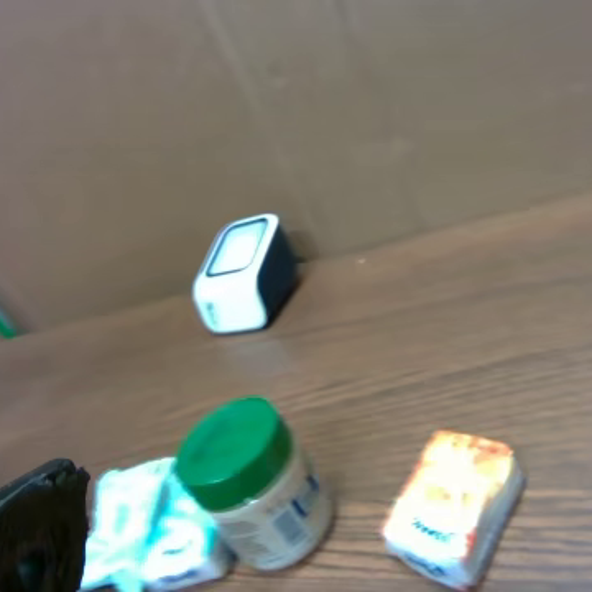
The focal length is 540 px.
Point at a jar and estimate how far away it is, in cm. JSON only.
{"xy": [242, 466], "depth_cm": 27.8}
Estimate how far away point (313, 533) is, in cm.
31.1
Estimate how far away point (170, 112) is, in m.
0.65
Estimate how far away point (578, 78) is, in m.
0.51
